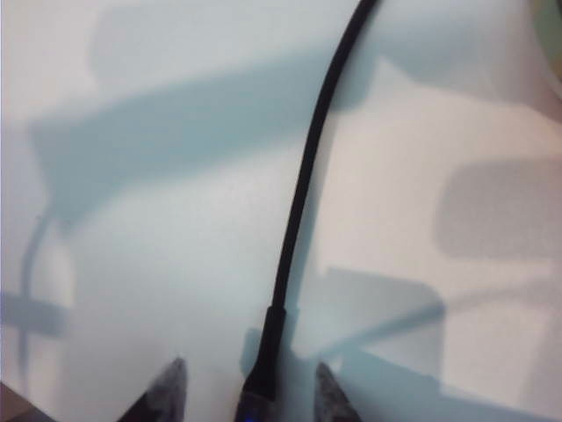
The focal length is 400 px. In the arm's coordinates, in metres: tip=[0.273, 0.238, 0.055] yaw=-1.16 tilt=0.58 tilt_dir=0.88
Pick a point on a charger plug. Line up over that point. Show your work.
Charger plug: at (255, 399)
Spot straight below the gripper: (276, 335)
Error right in the picture: about -0.006 m
Error up in the picture: about -0.018 m
Picture right, in the arm's axes = (cos(yaw), sin(yaw)) = (cos(-1.16), sin(-1.16)) = (0.399, -0.917)
Picture up, in the arm's axes = (-sin(yaw), cos(yaw)) = (0.917, 0.399)
Move = error right * picture right + error up * picture up = -0.006 * (0.399, -0.917) + (-0.018) * (0.917, 0.399) = (-0.019, -0.002) m
New position = tip + move = (0.273, 0.238) + (-0.019, -0.002) = (0.254, 0.236) m
Length of the move = sqrt((-0.019)^2 + (-0.002)^2) = 0.019 m
Lined up already (within 0.02 m)? 0.019 < 0.02, so yes
